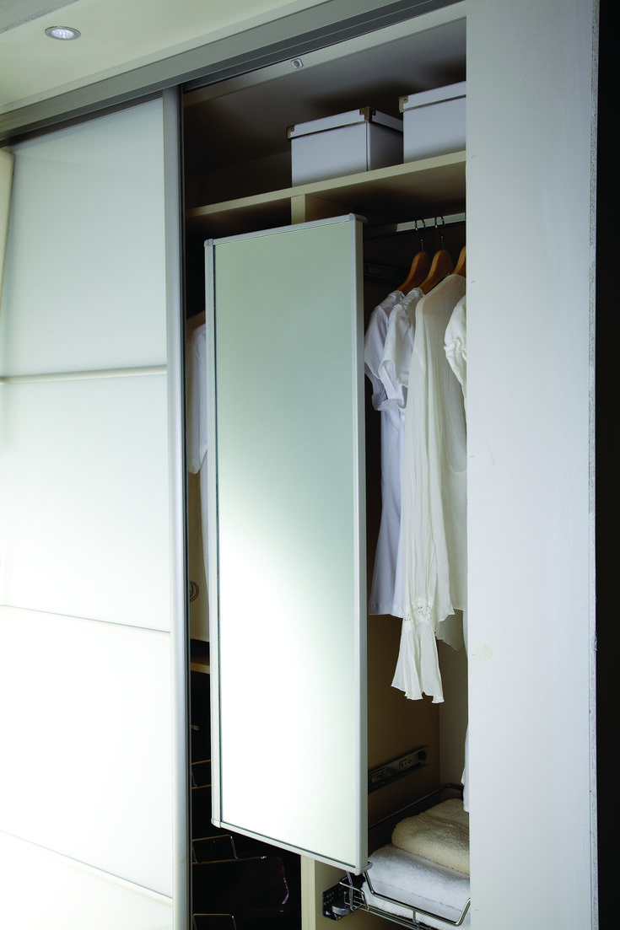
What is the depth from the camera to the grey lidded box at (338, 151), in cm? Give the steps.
Opposite edges: (291, 155), (402, 132)
Physical span across the line of sight: about 26.1 cm
Apparent span = sqrt((402 - 291)^2 + (155 - 132)^2) = 113 px
Focal length: about 820 px
Depth = focal length * physical span / apparent span = 820 * 26.1 / 113 = 189.4 cm
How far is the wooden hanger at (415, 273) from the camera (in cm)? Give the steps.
Opposite edges: (427, 253), (405, 295)
Physical span across the line of sight: about 11.1 cm
Apparent span = sqrt((427 - 405)^2 + (295 - 253)^2) = 47 px
Depth = focal length * physical span / apparent span = 820 * 11.1 / 47 = 193.7 cm
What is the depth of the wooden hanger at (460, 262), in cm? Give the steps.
Opposite edges: (464, 246), (463, 277)
Physical span across the line of sight: about 6.8 cm
Apparent span = sqrt((464 - 463)^2 + (277 - 246)^2) = 31 px
Depth = focal length * physical span / apparent span = 820 * 6.8 / 31 = 179.9 cm
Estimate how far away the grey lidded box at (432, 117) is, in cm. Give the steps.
Opposite edges: (464, 82), (405, 162)
Physical span across the line of sight: about 20.9 cm
Apparent span = sqrt((464 - 405)^2 + (162 - 82)^2) = 99 px
Depth = focal length * physical span / apparent span = 820 * 20.9 / 99 = 173.1 cm
